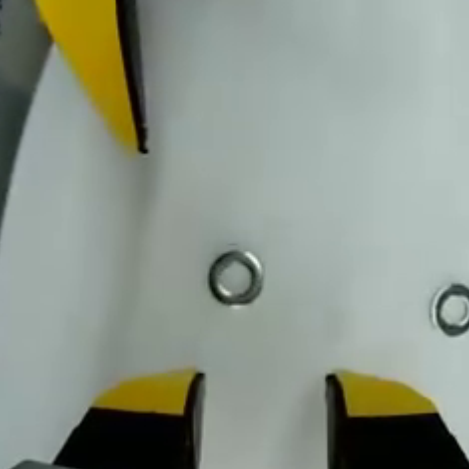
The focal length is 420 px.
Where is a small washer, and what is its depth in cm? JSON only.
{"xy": [238, 262], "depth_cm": 14.6}
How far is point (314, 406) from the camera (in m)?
0.13
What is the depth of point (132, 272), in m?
0.15
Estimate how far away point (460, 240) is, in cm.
14.3
